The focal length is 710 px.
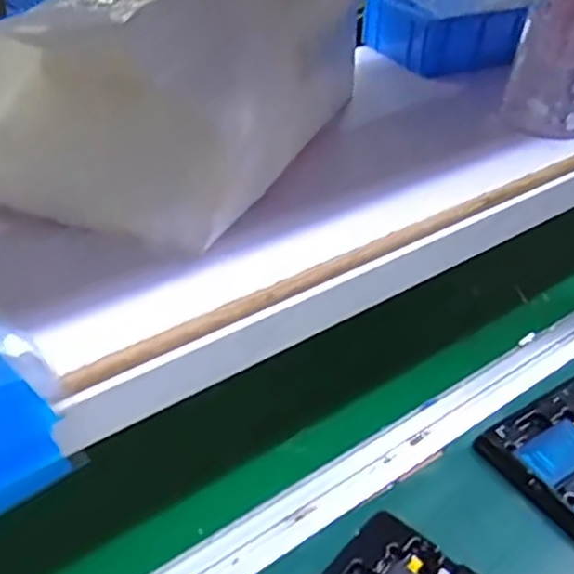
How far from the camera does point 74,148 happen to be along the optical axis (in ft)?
1.50

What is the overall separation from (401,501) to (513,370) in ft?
0.72

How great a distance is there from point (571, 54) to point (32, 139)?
432mm

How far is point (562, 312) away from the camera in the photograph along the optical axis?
0.83m

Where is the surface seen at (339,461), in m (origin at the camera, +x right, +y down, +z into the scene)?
(0.045, 0.151, 0.631)

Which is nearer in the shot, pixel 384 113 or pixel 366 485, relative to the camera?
pixel 366 485

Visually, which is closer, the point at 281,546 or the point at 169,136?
the point at 169,136

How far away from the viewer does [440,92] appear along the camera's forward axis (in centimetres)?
70.2

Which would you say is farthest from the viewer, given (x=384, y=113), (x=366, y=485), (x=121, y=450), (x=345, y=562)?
(x=121, y=450)

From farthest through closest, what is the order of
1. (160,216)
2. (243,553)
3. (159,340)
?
1. (243,553)
2. (160,216)
3. (159,340)

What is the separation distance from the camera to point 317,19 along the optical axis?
0.61 m

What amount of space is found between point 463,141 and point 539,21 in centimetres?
13.9

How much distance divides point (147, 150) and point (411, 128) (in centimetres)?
33.9

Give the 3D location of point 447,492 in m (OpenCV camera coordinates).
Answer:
(0.134, 0.171, 0.610)

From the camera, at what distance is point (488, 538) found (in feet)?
1.92

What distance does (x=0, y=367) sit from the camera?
1.138 ft

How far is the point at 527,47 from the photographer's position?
60.7cm

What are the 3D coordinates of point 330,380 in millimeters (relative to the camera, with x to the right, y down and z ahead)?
(57, 124, 957)

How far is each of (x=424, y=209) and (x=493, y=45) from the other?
0.603ft

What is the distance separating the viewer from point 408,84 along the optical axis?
2.324 ft

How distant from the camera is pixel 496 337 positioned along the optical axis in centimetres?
81.7

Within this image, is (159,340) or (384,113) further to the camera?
(384,113)

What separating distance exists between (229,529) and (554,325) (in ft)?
1.41
